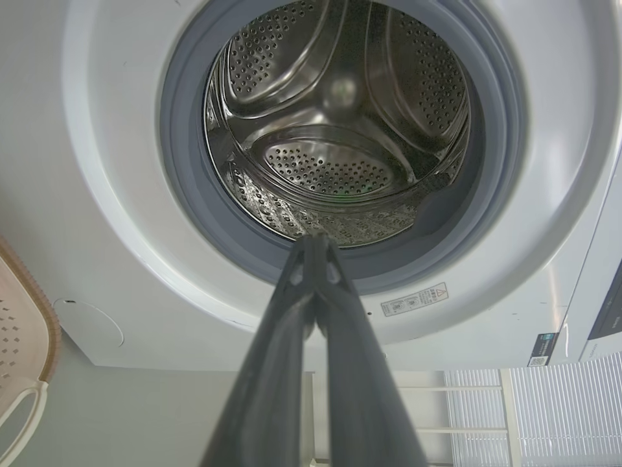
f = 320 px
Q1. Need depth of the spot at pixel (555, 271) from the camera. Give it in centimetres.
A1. 32.3 centimetres

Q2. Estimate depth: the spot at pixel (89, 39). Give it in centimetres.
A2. 27.0 centimetres

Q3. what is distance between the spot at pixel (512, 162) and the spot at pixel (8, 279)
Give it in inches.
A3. 20.6 inches

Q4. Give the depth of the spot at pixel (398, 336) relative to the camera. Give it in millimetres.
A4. 413 millimetres

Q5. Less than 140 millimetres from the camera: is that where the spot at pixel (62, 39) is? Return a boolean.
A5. false

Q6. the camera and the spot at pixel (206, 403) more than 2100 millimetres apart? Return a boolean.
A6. false

